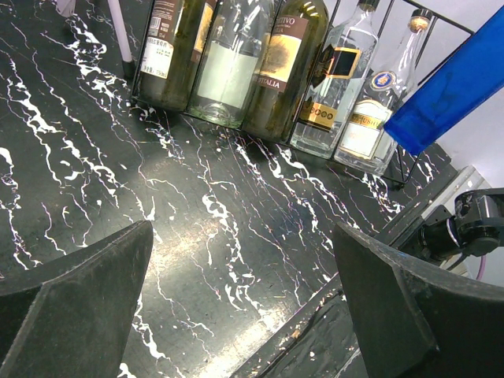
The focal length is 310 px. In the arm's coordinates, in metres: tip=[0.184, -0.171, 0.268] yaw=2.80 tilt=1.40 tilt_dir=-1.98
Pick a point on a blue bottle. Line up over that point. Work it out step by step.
Blue bottle: pixel (461, 83)
Going straight down, the gripper lands at: (163, 306)
Error right in the picture ~ 0.257 m
Error up in the picture ~ 0.212 m
Picture right, in the arm's axes = (cos(yaw), sin(yaw)) = (cos(2.80), sin(2.80)) = (-0.942, 0.335)
Picture up, in the arm's axes = (-sin(yaw), cos(yaw)) = (-0.335, -0.942)
Move = error right * picture right + error up * picture up = 0.257 * (-0.942, 0.335) + 0.212 * (-0.335, -0.942) = (-0.313, -0.114) m
New position = tip + move = (0.184, -0.171) + (-0.313, -0.114) = (-0.129, -0.285) m
Distance to move = sqrt((-0.313)**2 + (-0.114)**2) = 0.333 m
Lined up before moving (within 0.02 m)? 0.333 >= 0.02, so no
